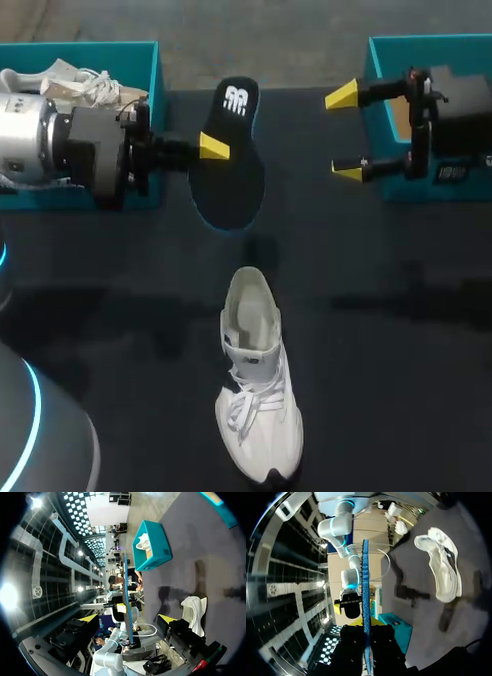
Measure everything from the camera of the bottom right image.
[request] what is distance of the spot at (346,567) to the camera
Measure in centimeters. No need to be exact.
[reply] 214 centimeters
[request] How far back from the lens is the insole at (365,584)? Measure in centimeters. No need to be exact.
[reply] 8 centimeters
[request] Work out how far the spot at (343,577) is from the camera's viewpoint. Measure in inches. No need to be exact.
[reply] 18 inches
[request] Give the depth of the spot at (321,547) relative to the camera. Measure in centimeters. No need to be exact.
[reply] 585 centimeters
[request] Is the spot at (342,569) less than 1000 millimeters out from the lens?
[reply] no
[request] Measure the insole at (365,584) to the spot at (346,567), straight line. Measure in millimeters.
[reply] 2203 millimeters
